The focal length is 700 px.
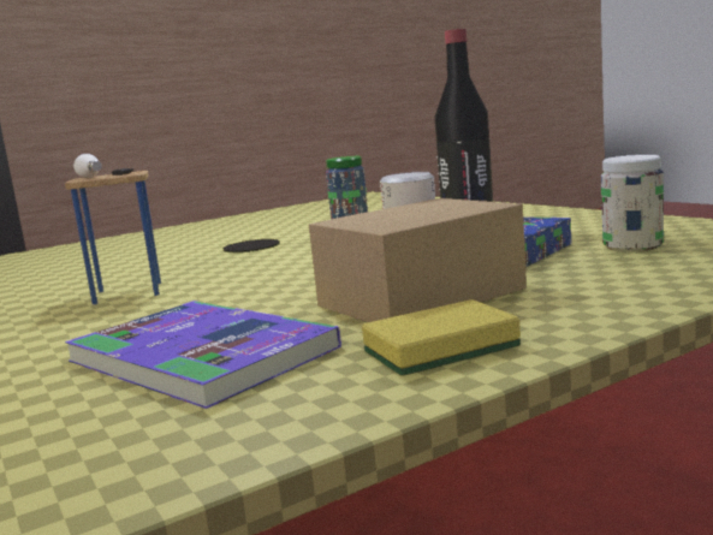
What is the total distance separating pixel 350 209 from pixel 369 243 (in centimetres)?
48.4

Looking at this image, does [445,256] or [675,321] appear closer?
[675,321]

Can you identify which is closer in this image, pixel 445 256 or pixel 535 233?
pixel 445 256

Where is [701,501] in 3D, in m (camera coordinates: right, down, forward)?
(0.813, 0.552, 1.645)

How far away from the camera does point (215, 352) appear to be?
0.583 m

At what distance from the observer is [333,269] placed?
723mm

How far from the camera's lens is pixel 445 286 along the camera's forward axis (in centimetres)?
68.8

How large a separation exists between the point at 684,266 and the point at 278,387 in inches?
19.52

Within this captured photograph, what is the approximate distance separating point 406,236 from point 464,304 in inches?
3.31

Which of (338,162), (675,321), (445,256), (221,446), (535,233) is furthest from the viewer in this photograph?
(338,162)

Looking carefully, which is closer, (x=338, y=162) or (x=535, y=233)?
(x=535, y=233)

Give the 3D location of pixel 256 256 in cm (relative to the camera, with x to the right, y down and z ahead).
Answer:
(-15.6, -1.7, 108.6)

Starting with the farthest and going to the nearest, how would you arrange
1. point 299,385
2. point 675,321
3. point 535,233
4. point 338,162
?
1. point 338,162
2. point 535,233
3. point 675,321
4. point 299,385

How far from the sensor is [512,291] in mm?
742

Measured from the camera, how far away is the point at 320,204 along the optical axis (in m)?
1.634

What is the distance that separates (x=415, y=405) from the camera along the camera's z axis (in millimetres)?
488

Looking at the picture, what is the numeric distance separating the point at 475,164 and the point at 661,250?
10.59 inches

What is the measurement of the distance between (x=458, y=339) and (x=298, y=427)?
0.512ft

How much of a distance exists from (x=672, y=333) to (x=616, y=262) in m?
0.244

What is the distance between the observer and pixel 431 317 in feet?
1.968

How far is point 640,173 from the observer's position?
33.14 inches

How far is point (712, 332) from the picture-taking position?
62.3 cm

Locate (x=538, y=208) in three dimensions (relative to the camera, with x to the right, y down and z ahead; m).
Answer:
(0.330, -0.107, 1.267)
